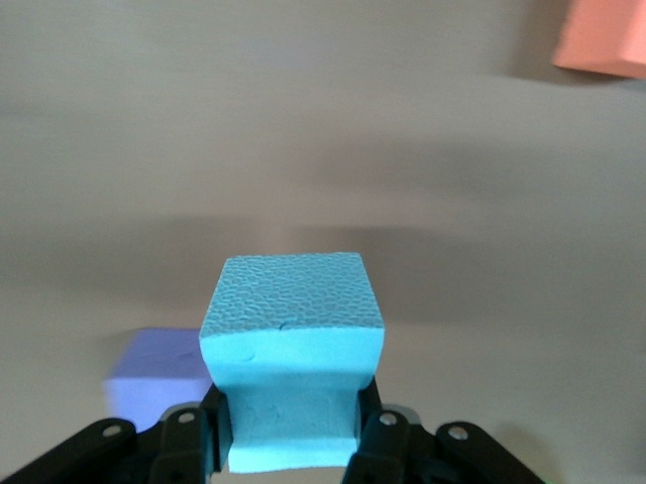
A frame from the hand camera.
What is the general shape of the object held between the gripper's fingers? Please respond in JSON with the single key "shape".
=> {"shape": "block"}
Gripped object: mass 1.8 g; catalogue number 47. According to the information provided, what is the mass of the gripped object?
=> The mass of the gripped object is 1.8 g.
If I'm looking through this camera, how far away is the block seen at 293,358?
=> 12.5 cm
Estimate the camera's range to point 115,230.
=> 27.9 cm
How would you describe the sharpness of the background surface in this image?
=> Blurry and out of focus
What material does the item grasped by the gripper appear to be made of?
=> Foam
